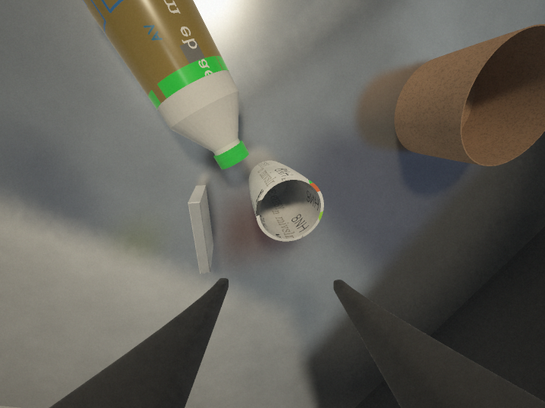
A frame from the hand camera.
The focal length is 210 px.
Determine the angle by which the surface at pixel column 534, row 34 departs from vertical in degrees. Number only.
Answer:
0
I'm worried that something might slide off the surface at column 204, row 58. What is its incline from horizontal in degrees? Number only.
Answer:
36
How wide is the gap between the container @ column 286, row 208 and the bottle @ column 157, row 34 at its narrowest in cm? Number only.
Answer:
2
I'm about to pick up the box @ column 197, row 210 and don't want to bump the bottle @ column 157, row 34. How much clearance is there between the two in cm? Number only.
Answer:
3
